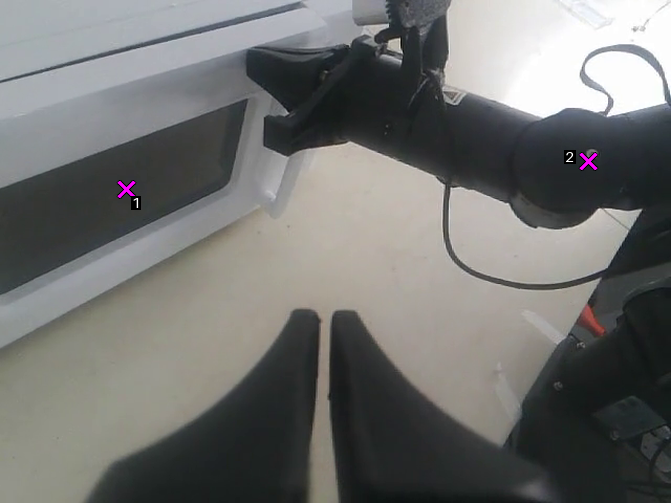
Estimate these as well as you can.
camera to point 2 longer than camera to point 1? No
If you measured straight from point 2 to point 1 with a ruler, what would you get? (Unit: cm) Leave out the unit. 32.4
